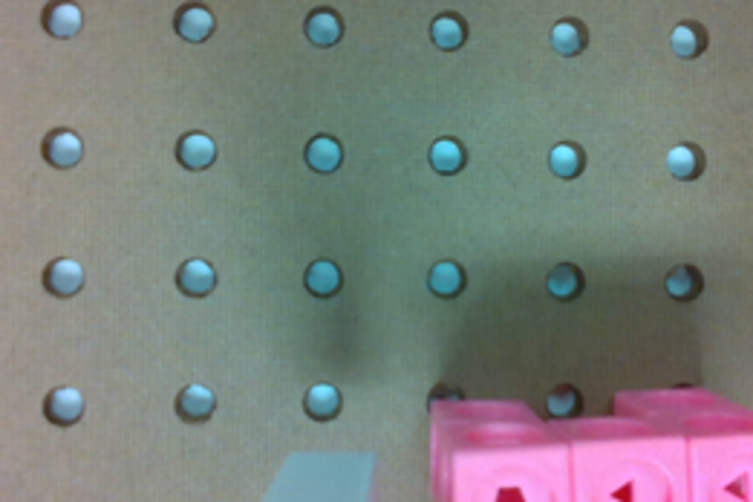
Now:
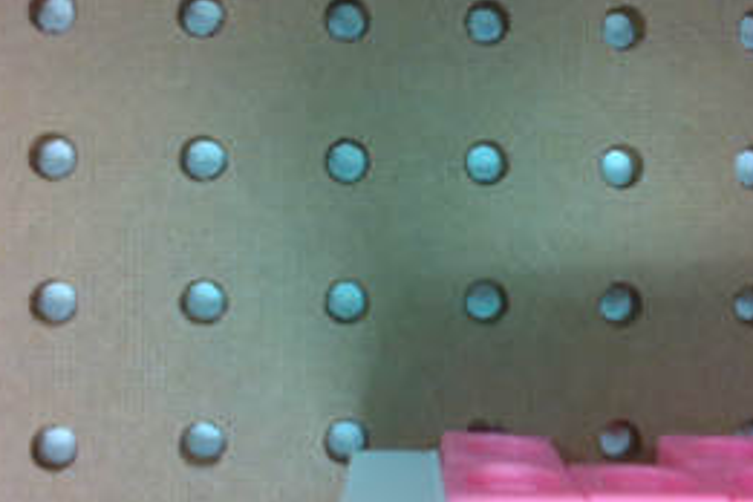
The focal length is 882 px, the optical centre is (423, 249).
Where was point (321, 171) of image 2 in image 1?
[301, 162]
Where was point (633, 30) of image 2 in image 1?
[578, 38]
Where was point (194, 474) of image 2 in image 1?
[188, 430]
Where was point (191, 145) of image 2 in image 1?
[185, 139]
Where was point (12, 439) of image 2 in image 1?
[27, 398]
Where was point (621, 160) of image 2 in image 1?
[567, 154]
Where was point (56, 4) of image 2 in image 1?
[65, 12]
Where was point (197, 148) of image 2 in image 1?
[190, 141]
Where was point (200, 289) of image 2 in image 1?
[193, 267]
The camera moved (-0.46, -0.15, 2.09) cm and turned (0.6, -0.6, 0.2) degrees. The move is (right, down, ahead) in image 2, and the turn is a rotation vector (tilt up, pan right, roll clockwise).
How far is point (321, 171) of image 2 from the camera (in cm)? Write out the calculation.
Same point in image 1: (301, 162)
Lens distortion: small
Without the rotation = (301, 162) rotated by (-0.6, 0.6, -0.2) degrees = (310, 172)
Parallax in x = 310 - 321 = -11 px
Pixels from centre = 310 - 423 = -113 px
Depth = (focal length * move right - pixels from centre * move ahead) / parallax = (882 * (-0.46) - (-113) * 2.09) / (-11) = (-405.72 - (-236.17)) / (-11) = -169.55 / (-11) = 15.4 cm
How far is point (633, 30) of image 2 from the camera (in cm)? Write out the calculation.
Same point in image 1: (578, 38)
Lens distortion: small
Without the rotation = (578, 38) rotated by (-0.6, 0.6, -0.2) degrees = (586, 47)
Parallax in x = 586 - 633 = -47 px
Pixels from centre = 586 - 423 = 163 px
Depth = (focal length * move right - pixels from centre * move ahead) / parallax = (882 * (-0.46) - 163 * 2.09) / (-47) = (-405.72 - 340.67) / (-47) = -746.39 / (-47) = 15.9 cm
